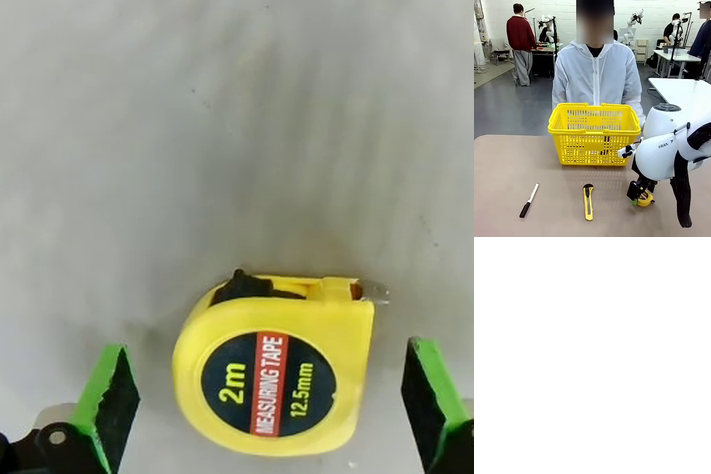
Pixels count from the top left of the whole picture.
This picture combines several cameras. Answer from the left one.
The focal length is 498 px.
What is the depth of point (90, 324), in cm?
15.6
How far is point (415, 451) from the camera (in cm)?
17.1
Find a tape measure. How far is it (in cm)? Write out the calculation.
Location: (273, 366)
Endpoints: (174, 357), (365, 371)
Apparent size = sqrt((365 - 174)^2 + (371 - 357)^2) = 192 px
Physical size: about 5.5 cm
Distance = focal length * physical size / apparent size = 498 * 5.5 / 192 = 14.3 cm
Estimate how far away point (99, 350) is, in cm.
15.9
